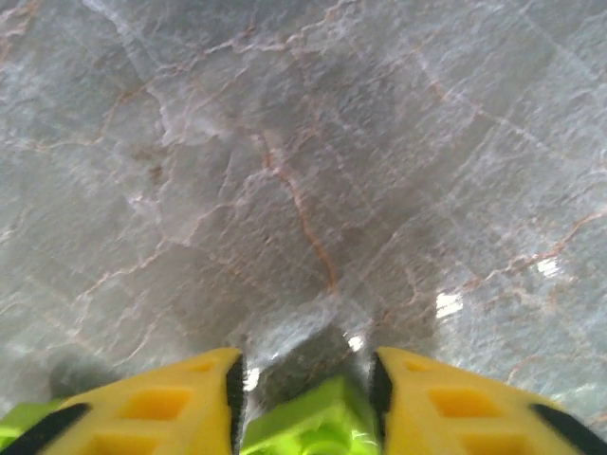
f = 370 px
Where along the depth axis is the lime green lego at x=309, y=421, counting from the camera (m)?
0.086 m

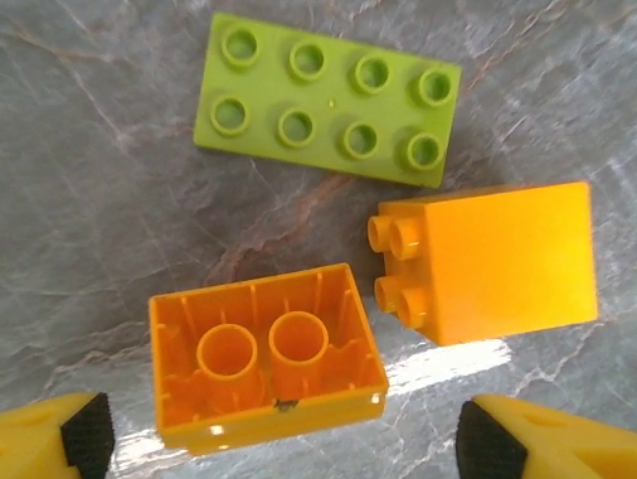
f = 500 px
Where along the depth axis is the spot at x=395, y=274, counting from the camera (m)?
0.127 m

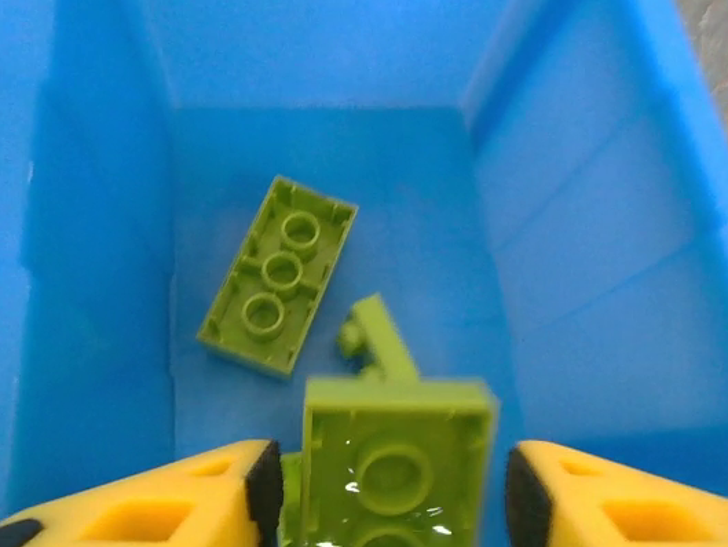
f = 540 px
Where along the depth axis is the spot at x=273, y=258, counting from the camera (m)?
0.184 m

